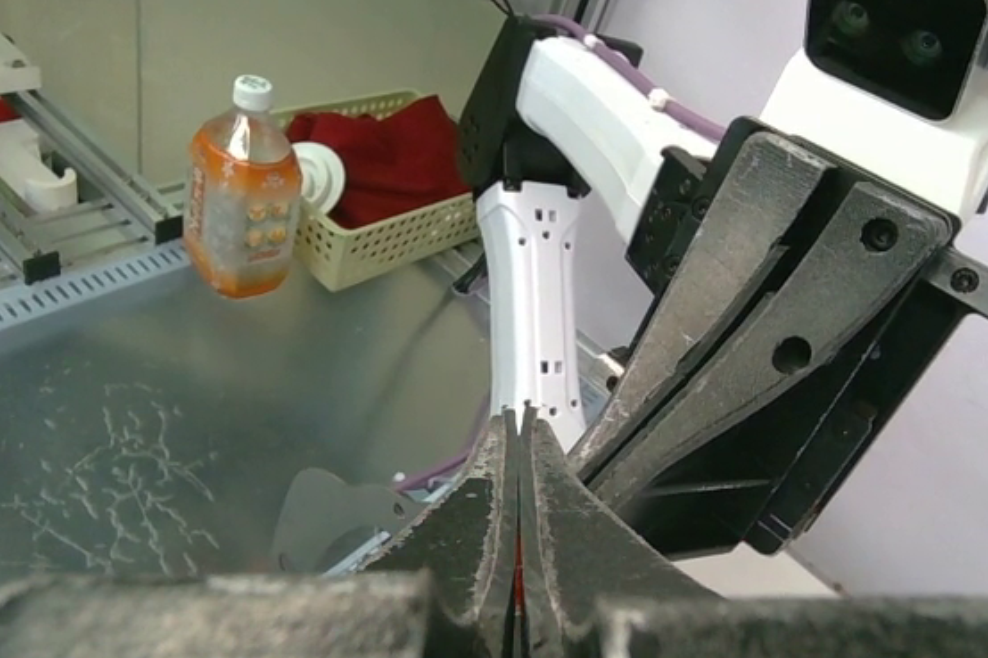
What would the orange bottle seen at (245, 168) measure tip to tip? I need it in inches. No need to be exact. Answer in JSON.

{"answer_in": 8}

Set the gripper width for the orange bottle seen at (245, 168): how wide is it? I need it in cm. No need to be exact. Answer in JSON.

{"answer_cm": 10}

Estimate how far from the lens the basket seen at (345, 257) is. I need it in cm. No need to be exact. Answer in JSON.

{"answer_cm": 75}

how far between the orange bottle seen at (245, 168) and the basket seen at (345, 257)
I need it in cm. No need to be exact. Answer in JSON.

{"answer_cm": 14}

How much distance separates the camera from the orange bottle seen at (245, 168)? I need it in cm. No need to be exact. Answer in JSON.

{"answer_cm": 64}

